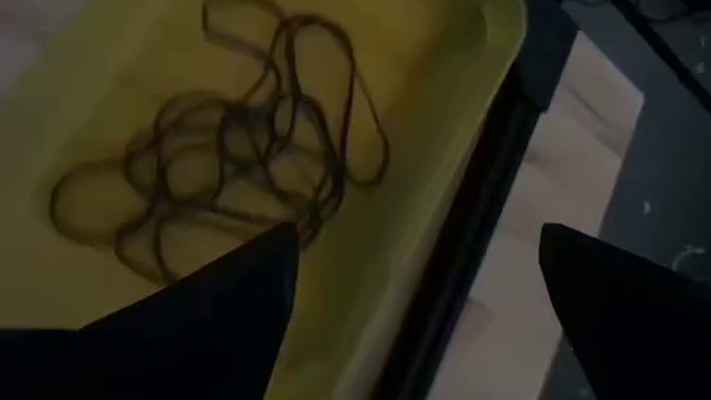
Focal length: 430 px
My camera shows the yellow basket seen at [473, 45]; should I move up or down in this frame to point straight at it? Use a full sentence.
To be aimed dead at the yellow basket seen at [473, 45], I should move in my camera view up.
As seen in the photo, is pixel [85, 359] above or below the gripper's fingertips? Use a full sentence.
In the photo, pixel [85, 359] is below the gripper's fingertips.
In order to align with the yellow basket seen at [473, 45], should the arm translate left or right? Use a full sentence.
From the hand's current position, the yellow basket seen at [473, 45] is to the right.
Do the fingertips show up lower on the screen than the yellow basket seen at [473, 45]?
Yes.
